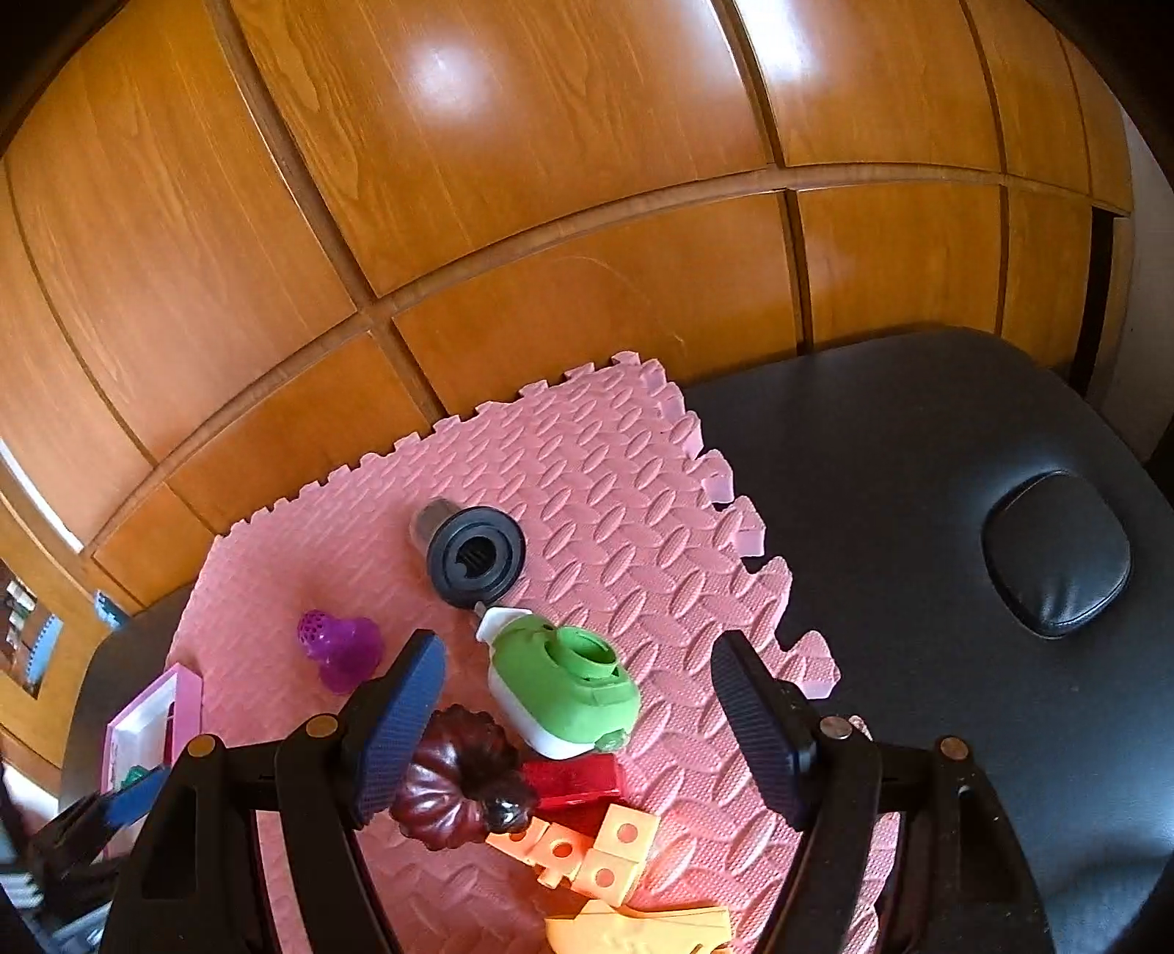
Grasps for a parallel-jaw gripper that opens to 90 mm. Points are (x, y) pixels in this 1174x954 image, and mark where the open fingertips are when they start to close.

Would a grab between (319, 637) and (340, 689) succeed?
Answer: Yes

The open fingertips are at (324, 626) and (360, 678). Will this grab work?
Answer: Yes

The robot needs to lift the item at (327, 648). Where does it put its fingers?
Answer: [[305, 688], [384, 603]]

